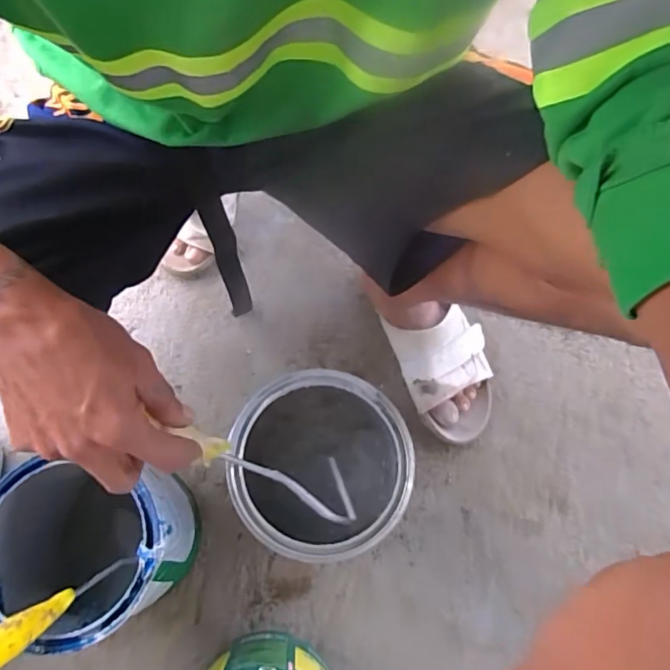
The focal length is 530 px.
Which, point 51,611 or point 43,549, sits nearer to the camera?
point 51,611

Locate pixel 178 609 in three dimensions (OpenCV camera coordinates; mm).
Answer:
(-184, 321, 619)

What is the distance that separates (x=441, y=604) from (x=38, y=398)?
550 millimetres

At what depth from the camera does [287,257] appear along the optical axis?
74.9 centimetres

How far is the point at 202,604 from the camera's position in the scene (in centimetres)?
62.4

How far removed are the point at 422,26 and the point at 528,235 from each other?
0.134 metres

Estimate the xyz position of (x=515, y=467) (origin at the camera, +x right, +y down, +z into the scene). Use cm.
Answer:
(22.5, 16.6, 69.6)

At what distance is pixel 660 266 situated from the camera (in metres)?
0.202

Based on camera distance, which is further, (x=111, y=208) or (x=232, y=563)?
(x=232, y=563)

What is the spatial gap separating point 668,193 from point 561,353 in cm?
57.1

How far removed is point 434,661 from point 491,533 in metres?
0.158

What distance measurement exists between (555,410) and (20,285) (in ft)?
2.131

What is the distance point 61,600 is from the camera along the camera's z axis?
0.446 m

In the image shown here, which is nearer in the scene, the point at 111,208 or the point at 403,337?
the point at 111,208

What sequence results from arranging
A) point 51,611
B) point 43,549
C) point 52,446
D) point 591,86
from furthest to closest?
point 43,549
point 51,611
point 52,446
point 591,86

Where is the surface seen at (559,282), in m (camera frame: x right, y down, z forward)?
(0.143, -0.034, 0.355)

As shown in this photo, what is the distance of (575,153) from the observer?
0.825ft

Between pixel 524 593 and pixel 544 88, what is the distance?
0.594 meters

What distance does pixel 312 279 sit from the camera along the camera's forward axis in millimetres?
745

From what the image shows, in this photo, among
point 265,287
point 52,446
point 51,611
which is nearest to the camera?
point 52,446

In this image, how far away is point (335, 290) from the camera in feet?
2.423

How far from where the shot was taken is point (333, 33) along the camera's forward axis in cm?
32.2

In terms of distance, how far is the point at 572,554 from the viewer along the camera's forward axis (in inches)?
26.25
